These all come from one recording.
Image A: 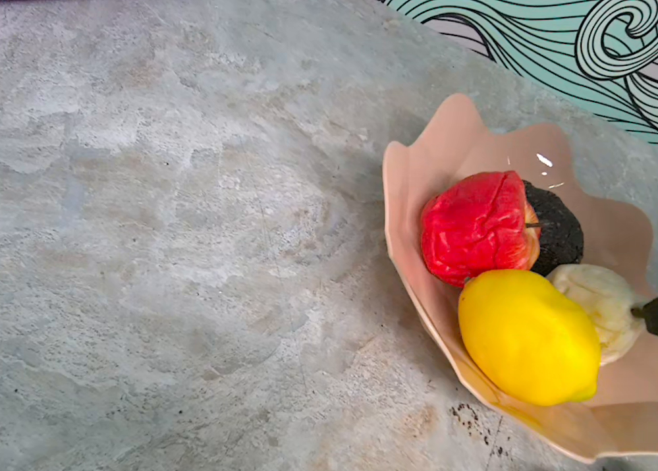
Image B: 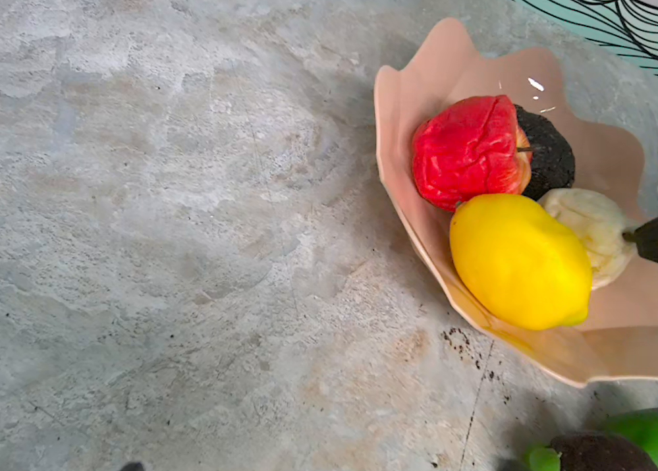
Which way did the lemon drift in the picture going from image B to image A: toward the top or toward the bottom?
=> Toward the bottom.
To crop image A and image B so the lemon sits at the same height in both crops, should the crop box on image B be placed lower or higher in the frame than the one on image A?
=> Higher.
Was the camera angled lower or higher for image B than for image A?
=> Lower.
